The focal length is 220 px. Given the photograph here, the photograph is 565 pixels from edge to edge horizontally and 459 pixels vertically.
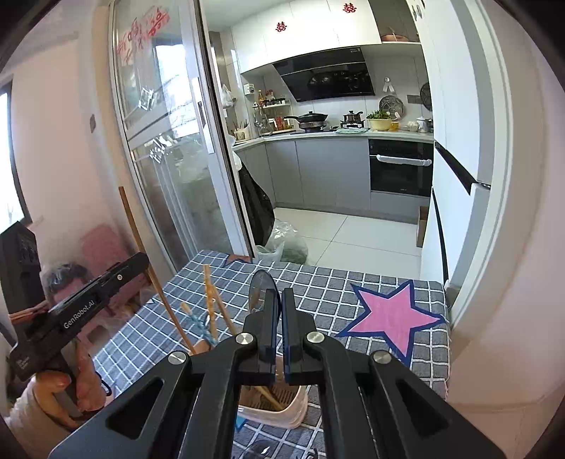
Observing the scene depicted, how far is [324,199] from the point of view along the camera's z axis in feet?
6.66

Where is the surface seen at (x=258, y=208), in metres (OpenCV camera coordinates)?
(-0.085, -0.151, 1.004)

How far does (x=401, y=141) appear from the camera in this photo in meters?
1.35

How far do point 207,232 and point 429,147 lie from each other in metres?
1.66

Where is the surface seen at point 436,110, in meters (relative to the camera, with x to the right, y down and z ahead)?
(0.747, -0.611, 0.662)

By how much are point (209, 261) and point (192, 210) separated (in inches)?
9.22

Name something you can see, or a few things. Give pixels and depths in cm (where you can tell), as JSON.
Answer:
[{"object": "pink star", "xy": [392, 318], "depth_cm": 38.3}, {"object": "grey checked cloth", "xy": [335, 286], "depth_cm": 50.1}, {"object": "metal spoon", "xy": [260, 288]}]

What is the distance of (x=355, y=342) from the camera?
1.181 ft

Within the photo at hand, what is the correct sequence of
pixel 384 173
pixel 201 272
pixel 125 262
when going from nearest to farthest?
1. pixel 125 262
2. pixel 201 272
3. pixel 384 173

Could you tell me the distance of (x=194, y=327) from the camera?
0.46m

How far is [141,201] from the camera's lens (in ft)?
3.19

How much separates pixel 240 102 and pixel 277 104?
16.53 inches

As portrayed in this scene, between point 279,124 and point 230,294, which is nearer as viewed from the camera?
point 230,294

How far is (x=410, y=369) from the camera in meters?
0.27

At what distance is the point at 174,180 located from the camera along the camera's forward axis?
28.44 inches

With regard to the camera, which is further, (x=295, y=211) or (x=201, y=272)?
(x=295, y=211)

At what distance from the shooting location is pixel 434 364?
0.856 feet

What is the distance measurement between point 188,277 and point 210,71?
606mm
